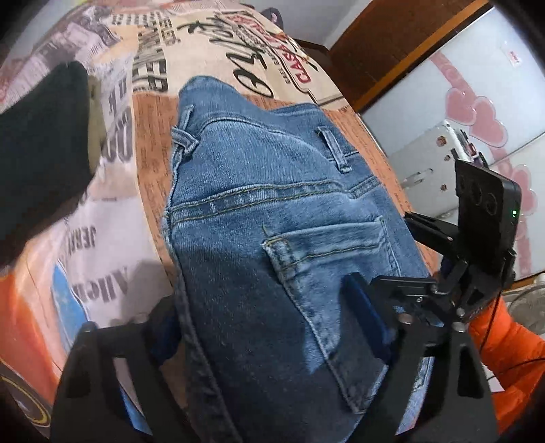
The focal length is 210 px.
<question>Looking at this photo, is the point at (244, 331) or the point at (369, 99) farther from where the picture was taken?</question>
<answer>The point at (369, 99) sits farther back.</answer>
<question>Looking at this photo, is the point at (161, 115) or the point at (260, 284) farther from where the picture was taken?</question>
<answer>The point at (161, 115) sits farther back.</answer>
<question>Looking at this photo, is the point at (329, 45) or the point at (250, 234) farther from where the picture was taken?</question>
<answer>The point at (329, 45) sits farther back.</answer>
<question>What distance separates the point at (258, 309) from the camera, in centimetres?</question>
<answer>I'd say 9.6 cm.</answer>
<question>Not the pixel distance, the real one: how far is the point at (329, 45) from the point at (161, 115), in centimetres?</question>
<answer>About 236.4 cm.</answer>
